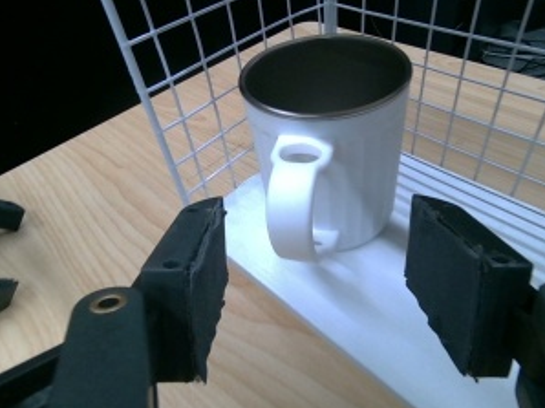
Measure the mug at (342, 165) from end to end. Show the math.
Actual size: about 12.8 cm
Opposite edges: (317, 35), (358, 245)
Size in pixels = sqrt((358 - 317)^2 + (245 - 35)^2) = 214 px
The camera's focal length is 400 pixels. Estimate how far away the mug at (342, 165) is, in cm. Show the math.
Distance from the camera = focal length * actual size / size in pixels = 400 * 12.8 / 214 = 23.9 cm
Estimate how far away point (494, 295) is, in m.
0.071
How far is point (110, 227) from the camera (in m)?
0.302
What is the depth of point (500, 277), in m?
0.070
